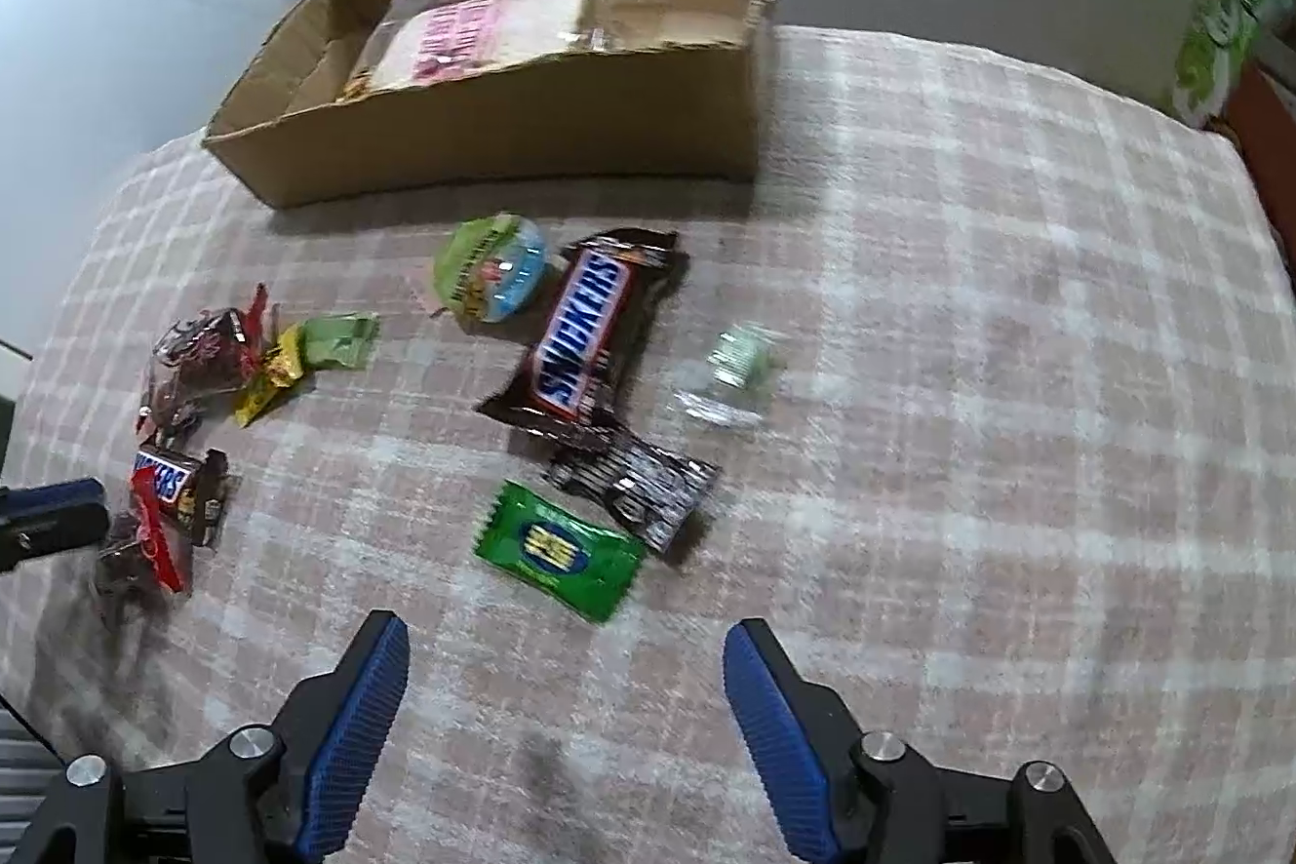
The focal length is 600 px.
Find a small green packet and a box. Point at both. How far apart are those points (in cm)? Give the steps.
Small green packet: at (532, 538), depth ≈ 17.6 cm
Box: at (667, 103), depth ≈ 16.9 cm
Offset across the image ≈ 14.7 cm
Depth offset = 17.6 - 16.9 = 0.7 cm
Distance = √(offset across the image² + depth offset²) = √(14.7² + 0.7²) = 14.7 cm
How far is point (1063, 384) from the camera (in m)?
0.14
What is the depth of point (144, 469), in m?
0.22
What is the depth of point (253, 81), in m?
0.24
